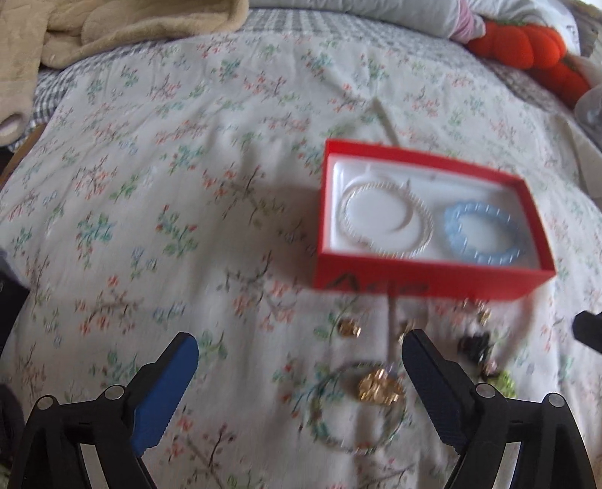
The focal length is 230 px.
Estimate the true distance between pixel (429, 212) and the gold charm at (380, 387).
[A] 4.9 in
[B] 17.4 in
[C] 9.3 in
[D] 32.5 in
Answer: A
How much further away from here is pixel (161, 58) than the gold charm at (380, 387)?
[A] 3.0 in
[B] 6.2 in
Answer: B
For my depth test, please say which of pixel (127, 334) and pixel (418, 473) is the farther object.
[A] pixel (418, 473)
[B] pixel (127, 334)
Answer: B
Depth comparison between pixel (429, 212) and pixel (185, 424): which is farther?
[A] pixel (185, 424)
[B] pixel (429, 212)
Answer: B
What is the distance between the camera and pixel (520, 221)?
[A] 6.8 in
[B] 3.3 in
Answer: A
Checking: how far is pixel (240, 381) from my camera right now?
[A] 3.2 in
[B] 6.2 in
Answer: B
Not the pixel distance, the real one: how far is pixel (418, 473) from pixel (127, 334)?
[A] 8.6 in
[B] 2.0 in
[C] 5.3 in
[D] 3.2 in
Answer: A
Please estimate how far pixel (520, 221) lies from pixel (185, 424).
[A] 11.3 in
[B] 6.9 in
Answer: A
